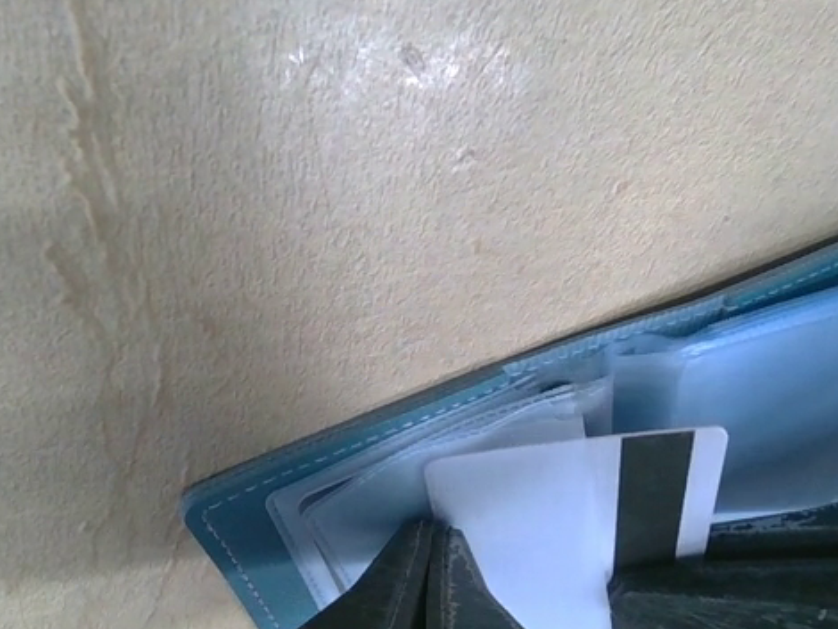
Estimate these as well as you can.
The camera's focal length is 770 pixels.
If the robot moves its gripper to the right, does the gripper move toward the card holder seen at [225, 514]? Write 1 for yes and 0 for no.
0
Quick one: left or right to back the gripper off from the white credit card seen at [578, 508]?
Left.
